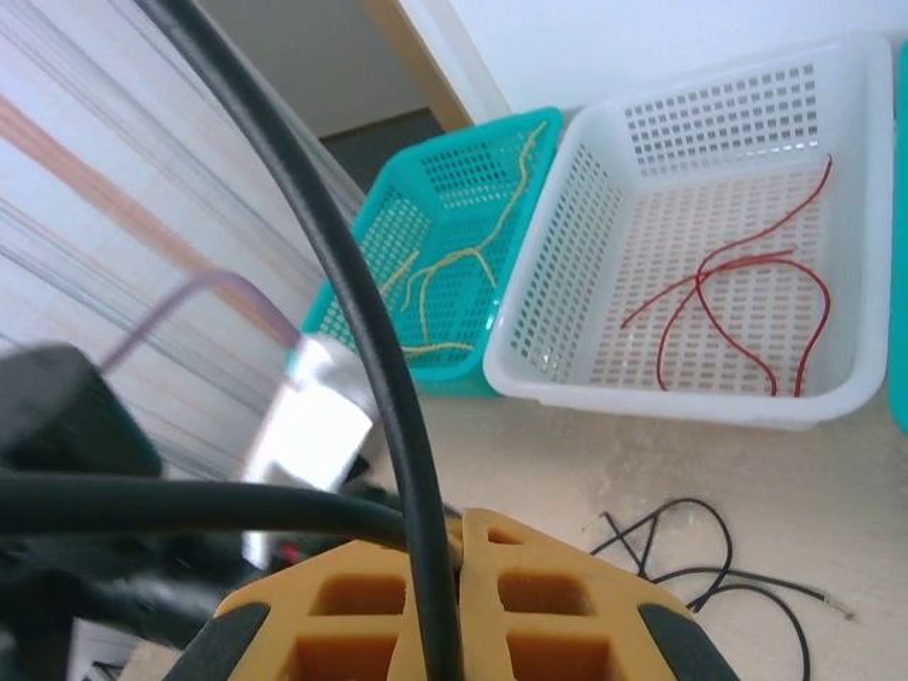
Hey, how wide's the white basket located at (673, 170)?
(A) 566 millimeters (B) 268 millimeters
B
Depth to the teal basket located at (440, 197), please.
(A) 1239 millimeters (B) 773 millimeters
B
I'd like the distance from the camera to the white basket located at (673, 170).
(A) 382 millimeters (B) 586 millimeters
B
